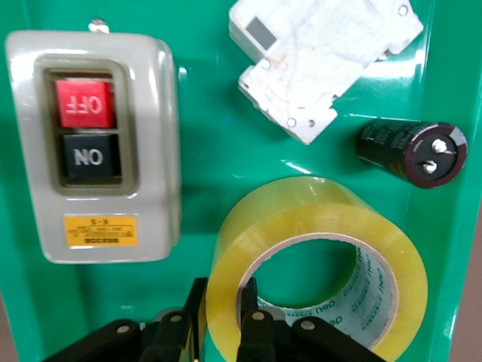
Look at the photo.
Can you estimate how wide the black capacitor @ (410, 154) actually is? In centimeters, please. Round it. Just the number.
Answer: 3
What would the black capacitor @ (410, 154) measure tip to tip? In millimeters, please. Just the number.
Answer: 54
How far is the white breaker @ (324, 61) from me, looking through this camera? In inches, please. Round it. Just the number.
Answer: 5
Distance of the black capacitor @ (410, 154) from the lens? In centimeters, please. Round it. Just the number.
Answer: 13
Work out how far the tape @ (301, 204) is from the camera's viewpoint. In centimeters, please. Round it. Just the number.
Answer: 13
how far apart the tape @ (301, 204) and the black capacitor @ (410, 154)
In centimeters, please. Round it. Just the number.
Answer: 5
